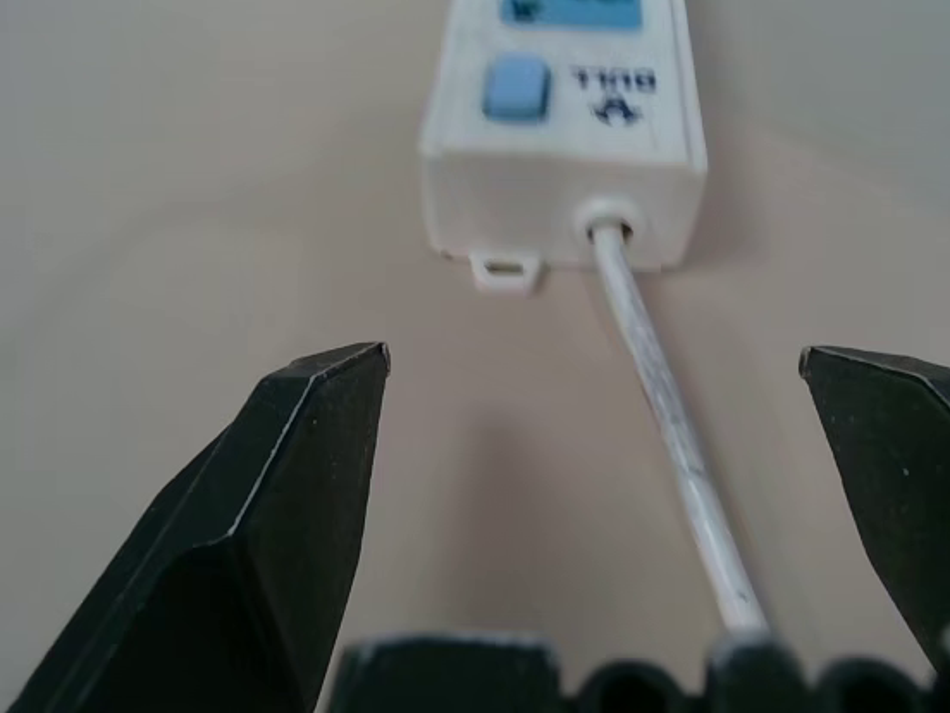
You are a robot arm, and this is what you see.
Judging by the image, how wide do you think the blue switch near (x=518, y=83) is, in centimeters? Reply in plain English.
Side to side, the width of the blue switch near (x=518, y=83) is about 1.4 centimeters.
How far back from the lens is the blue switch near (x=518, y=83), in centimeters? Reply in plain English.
The distance from the camera to the blue switch near (x=518, y=83) is 14.8 centimeters.
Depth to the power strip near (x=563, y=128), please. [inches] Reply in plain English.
The power strip near (x=563, y=128) appears at a camera distance of 5.7 inches.
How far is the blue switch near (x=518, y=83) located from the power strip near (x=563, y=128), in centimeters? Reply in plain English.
The power strip near (x=563, y=128) lies at a distance from the blue switch near (x=518, y=83) of about 1.4 centimeters.
